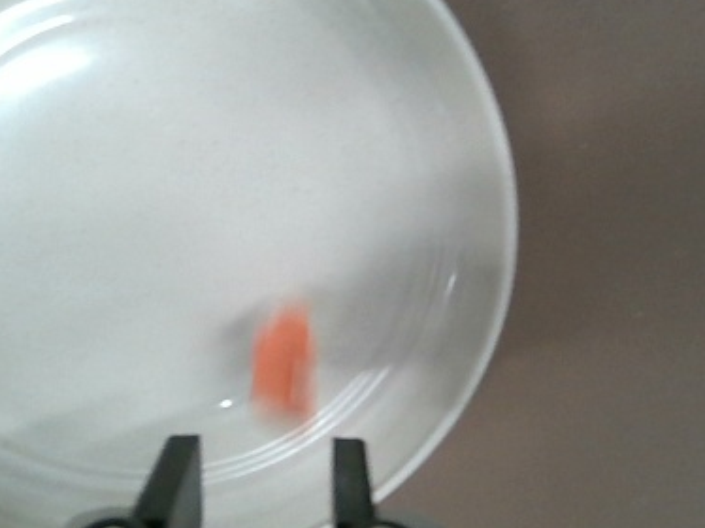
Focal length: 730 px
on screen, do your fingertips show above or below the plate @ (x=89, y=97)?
Below.

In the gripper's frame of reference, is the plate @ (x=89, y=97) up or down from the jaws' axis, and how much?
Up: 3.4 inches.

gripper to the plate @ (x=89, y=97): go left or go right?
left

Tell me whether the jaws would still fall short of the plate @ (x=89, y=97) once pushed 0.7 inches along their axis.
Yes.

